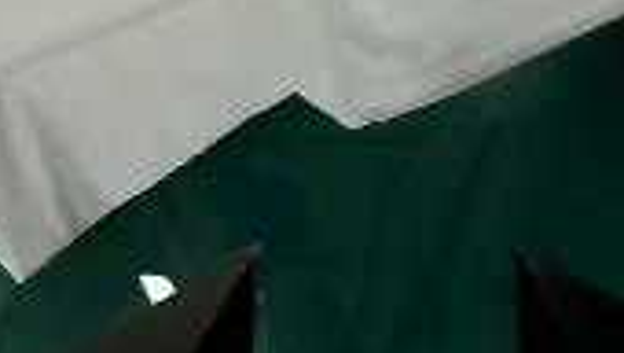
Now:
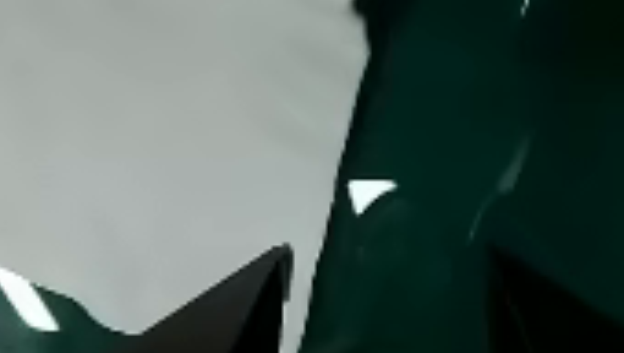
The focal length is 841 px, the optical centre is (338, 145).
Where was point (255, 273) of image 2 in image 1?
on the gripper
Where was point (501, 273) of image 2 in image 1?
on the gripper
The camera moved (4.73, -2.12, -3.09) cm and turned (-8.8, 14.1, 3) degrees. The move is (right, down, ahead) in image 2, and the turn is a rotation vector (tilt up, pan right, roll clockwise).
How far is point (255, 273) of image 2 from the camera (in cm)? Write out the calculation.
In image 1: it moves with the camera, so can't triangulate
Depth ≈ 15.0 cm
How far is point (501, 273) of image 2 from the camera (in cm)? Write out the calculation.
In image 1: it moves with the camera, so can't triangulate
Depth ≈ 15.4 cm
